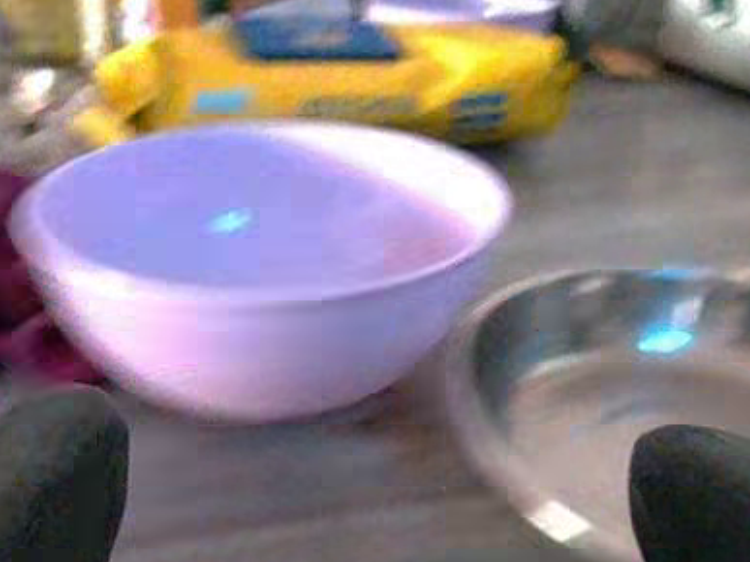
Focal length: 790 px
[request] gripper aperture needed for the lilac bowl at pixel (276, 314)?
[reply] 116 mm.
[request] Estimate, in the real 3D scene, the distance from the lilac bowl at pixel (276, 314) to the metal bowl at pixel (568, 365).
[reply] 105 mm.
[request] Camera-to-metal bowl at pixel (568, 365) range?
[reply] 248 mm.
